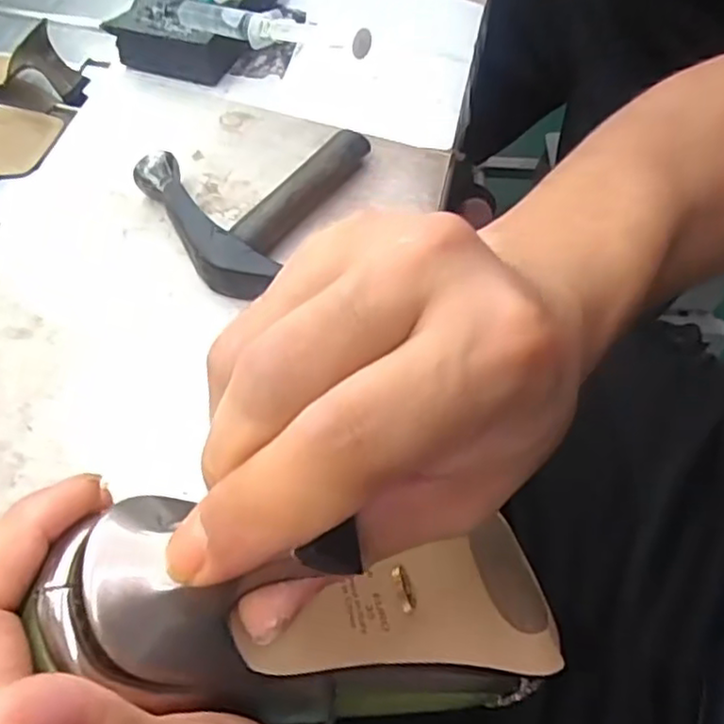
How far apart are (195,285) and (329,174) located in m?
0.102

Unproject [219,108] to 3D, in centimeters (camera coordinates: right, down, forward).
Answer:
(-9.7, -17.2, 42.4)

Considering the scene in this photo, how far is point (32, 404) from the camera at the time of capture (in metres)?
0.313

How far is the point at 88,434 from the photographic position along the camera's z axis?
1.019ft

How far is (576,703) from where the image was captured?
379 mm

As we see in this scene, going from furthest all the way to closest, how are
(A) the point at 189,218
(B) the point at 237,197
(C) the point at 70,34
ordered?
(C) the point at 70,34 > (B) the point at 237,197 > (A) the point at 189,218

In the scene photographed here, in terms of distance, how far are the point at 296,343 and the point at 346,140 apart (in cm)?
28.0

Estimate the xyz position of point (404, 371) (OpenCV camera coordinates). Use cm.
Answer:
(0.8, 0.1, 13.7)

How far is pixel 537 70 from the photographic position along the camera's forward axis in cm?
86.6

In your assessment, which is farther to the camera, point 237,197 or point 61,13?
point 61,13

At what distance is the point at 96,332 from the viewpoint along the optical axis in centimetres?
33.8

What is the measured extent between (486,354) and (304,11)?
0.433m

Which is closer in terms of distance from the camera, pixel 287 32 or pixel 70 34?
pixel 287 32

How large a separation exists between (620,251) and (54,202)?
0.343 metres

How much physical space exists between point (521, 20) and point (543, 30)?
0.113ft

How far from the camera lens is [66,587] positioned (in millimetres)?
156

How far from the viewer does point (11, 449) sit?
0.987 feet

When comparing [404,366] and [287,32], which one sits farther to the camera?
[287,32]

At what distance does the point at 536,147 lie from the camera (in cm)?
126.2

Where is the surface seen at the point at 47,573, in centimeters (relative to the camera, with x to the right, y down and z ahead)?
(-7.8, 5.1, 16.0)

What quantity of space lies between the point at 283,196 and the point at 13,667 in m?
0.275

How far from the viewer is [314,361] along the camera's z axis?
0.140m

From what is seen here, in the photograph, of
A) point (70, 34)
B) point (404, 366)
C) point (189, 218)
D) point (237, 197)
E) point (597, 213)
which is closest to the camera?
point (404, 366)
